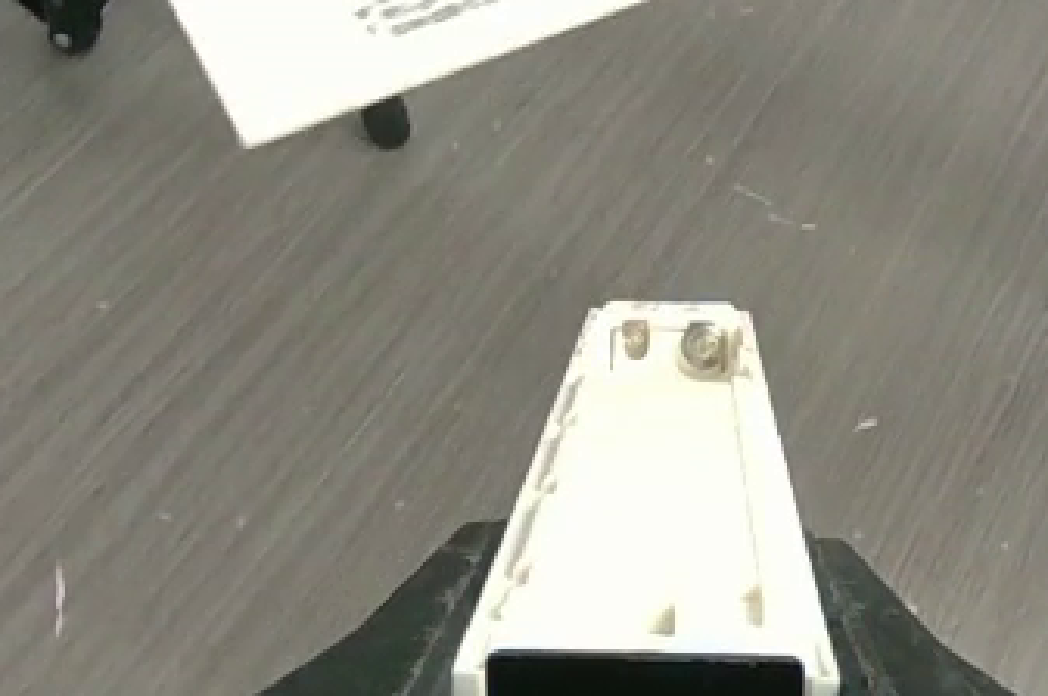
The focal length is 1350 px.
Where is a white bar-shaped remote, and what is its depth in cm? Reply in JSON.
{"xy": [642, 657], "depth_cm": 10.1}
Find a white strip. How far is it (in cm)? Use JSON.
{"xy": [359, 13], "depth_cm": 21.0}
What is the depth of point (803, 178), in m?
0.591
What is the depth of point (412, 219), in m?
0.537
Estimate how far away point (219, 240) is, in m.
0.514
